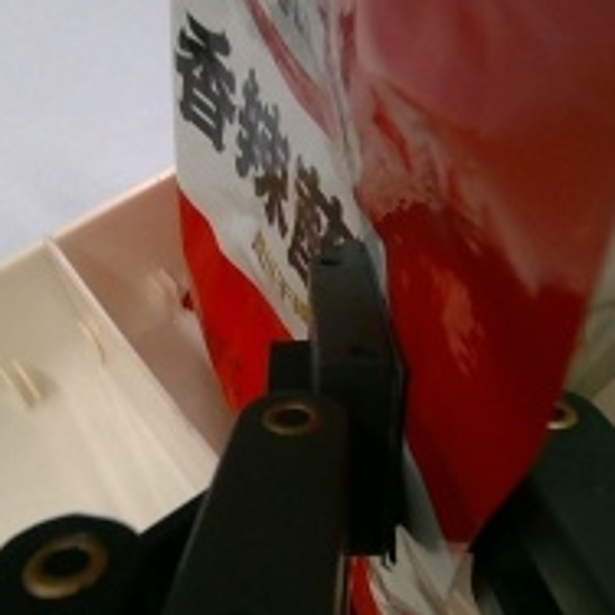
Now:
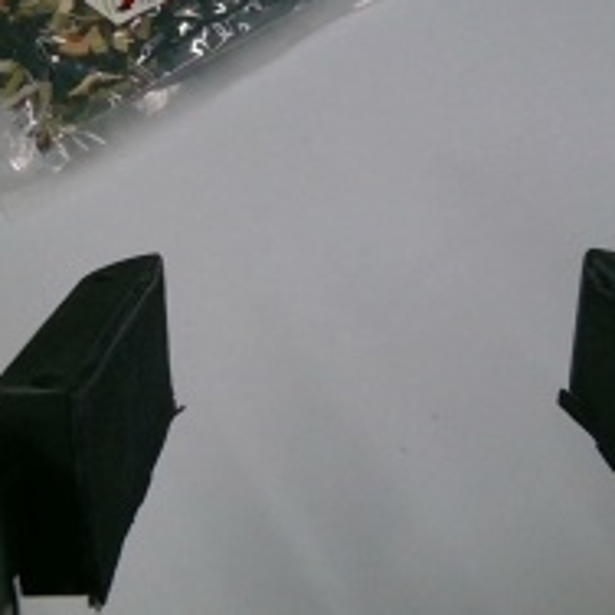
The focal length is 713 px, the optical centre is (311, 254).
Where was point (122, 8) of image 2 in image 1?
out of view
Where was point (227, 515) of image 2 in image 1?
out of view
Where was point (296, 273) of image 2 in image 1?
out of view
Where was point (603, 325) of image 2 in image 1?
on the gripper
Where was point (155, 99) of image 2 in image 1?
out of view
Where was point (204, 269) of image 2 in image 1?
out of view
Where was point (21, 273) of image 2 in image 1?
out of view
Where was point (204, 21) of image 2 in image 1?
out of view
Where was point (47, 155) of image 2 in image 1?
out of view
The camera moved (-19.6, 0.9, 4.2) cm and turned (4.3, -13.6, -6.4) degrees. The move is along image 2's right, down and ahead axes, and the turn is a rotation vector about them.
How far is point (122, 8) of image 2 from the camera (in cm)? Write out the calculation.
Match in image 1: out of view, so can't triangulate
Estimated depth ~ 32.2 cm
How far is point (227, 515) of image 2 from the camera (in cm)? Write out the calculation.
Match in image 1: out of view, so can't triangulate
Estimated depth ~ 18.8 cm
